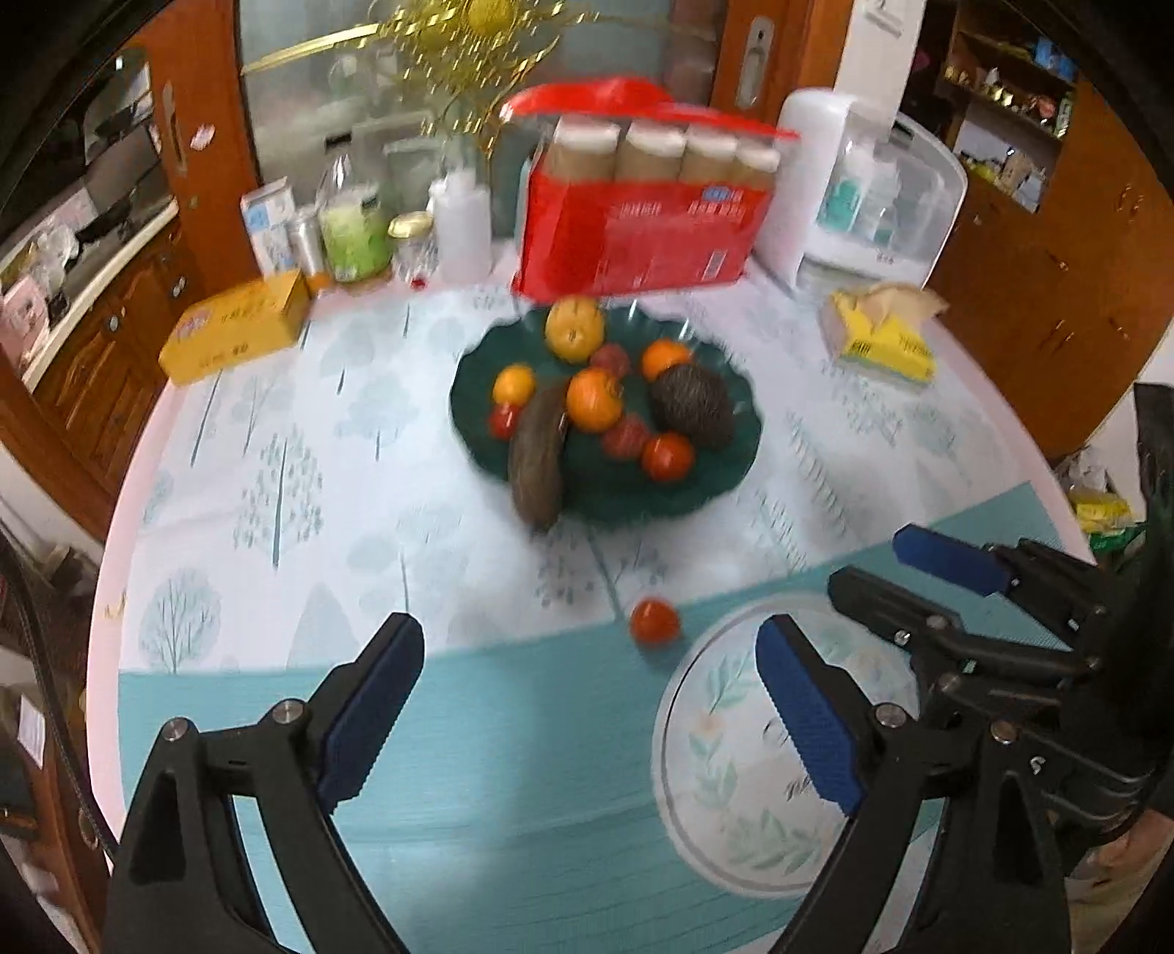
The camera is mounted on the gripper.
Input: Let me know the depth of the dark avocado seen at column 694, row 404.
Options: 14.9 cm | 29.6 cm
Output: 29.6 cm
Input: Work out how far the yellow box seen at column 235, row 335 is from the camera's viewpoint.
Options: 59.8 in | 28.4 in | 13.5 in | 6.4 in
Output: 13.5 in
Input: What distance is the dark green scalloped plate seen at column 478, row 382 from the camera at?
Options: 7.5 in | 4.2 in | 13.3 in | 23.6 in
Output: 13.3 in
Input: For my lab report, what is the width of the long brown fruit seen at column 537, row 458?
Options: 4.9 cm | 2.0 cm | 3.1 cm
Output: 3.1 cm
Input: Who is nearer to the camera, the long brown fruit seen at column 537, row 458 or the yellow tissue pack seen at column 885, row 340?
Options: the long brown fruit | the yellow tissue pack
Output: the long brown fruit
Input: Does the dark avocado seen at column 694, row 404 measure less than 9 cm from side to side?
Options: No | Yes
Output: Yes
